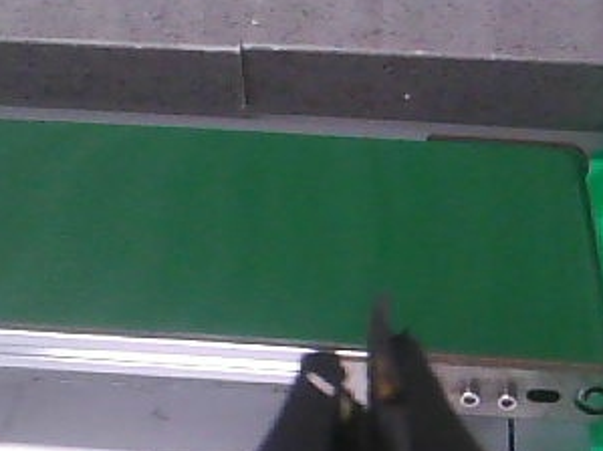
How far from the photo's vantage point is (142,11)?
0.572 meters

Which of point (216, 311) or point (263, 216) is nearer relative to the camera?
point (216, 311)

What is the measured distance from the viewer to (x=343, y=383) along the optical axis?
102mm

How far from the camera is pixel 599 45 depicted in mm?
524

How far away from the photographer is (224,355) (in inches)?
15.46

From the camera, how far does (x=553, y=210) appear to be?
1.471 ft

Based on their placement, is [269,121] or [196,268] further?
[269,121]

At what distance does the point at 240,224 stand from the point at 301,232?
2.8 cm

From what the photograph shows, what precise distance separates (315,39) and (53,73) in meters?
0.147

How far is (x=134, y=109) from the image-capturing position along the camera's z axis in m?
0.563

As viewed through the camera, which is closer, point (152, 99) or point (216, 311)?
point (216, 311)

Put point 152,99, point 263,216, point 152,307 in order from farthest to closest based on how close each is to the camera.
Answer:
point 152,99 > point 263,216 > point 152,307

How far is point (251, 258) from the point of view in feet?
1.410

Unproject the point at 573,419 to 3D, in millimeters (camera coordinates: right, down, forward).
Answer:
(104, 74, 383)

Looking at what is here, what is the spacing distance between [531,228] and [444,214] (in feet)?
0.128

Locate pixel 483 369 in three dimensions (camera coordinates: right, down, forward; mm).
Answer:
(68, 54, 376)

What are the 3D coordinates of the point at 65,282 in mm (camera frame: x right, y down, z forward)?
(-98, 23, 421)

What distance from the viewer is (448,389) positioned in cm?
38.4

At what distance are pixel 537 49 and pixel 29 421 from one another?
313 millimetres

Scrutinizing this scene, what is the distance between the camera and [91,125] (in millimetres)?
514

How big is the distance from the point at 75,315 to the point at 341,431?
0.326 meters

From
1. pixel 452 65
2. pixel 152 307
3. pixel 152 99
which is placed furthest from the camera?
pixel 152 99

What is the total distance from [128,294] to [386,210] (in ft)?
0.399
